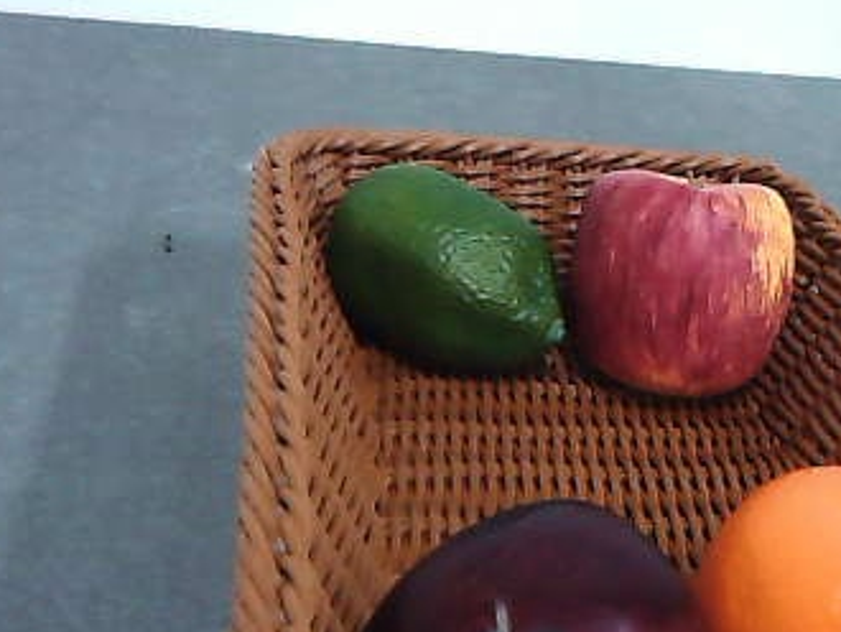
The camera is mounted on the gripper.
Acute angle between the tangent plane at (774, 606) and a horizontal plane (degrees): 50
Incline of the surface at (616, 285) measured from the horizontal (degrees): 81
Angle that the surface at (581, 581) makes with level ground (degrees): 9
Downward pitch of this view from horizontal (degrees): 29
